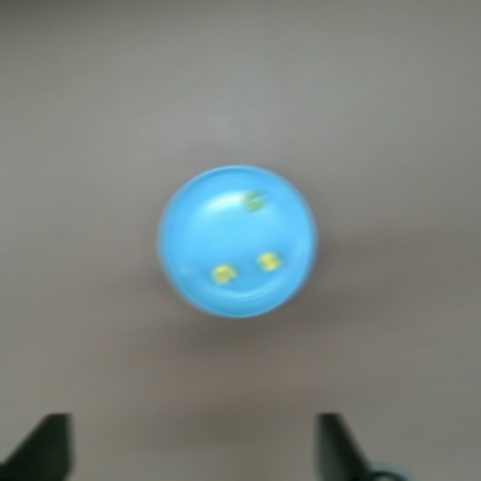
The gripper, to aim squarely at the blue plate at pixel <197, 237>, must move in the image up.
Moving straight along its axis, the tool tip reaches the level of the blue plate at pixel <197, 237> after 40.0 centimeters.
